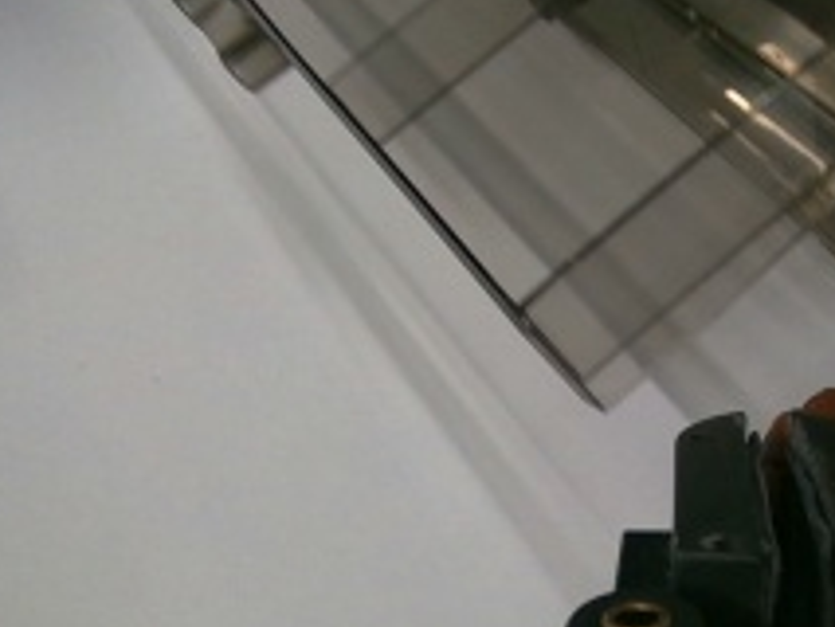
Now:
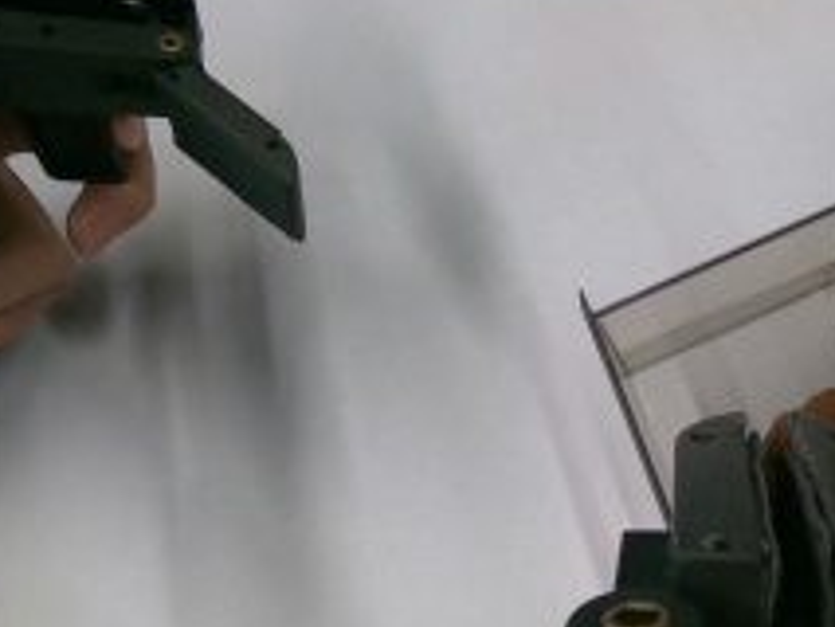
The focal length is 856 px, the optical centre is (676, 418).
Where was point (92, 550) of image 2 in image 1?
out of view
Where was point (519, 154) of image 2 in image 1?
out of view
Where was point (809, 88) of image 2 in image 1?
out of view
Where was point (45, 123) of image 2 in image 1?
out of view
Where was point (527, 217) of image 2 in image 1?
out of view
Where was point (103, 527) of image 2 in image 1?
out of view
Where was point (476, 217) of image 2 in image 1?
out of view
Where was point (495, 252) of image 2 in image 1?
out of view
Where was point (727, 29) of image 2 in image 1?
out of view
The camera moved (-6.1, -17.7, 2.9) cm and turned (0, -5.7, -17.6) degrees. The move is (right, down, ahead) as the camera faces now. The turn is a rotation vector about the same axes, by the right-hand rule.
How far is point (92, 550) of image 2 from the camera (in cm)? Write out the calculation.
Match in image 1: out of view, so can't triangulate
Depth ≈ 25.4 cm
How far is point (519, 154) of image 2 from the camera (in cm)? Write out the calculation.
Match in image 1: out of view, so can't triangulate
Depth ≈ 29.6 cm
